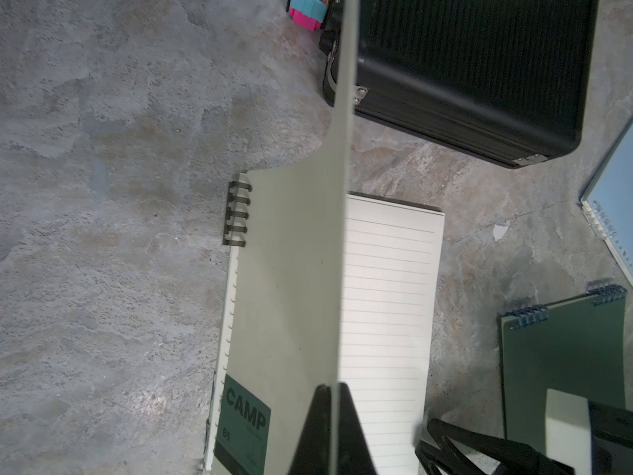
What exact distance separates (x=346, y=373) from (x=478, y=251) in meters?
0.17

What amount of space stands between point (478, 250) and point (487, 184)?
0.207 feet

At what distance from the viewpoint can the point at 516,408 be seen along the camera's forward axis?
264 millimetres

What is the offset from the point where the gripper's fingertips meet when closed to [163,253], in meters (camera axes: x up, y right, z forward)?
(0.041, -0.113, 0.100)

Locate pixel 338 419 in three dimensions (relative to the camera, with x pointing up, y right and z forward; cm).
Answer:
(-4.8, 0.7, 7.4)

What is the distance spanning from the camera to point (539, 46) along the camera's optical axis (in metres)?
0.19

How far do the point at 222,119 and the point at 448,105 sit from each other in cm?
16.3

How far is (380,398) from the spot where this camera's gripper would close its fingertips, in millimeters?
167

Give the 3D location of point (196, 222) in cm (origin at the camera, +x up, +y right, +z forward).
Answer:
(1.0, -8.7, 19.9)

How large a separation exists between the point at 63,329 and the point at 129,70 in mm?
168

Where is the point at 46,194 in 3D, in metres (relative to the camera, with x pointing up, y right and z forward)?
(0.026, -0.172, 0.181)

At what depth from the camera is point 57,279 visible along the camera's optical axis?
182 millimetres

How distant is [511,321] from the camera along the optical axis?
0.26 m

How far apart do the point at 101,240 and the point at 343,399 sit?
190 millimetres

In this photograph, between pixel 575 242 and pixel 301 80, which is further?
pixel 575 242

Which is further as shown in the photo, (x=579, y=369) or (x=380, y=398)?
(x=579, y=369)

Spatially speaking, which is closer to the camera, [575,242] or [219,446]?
[219,446]

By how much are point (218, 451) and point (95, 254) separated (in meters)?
0.16

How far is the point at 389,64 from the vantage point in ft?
0.54

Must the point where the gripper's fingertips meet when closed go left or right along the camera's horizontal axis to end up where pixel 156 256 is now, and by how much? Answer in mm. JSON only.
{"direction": "left", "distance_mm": 117}

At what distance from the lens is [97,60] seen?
0.620 ft

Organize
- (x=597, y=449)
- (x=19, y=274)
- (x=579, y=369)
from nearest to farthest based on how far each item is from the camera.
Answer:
(x=597, y=449)
(x=19, y=274)
(x=579, y=369)

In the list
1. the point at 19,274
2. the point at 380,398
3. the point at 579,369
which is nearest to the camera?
the point at 19,274

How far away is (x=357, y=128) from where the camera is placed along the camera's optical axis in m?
0.23

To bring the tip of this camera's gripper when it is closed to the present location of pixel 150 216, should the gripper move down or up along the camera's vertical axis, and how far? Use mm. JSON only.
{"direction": "up", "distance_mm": 66}

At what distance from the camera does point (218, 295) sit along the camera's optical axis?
7.96 inches

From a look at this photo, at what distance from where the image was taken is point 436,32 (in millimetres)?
173
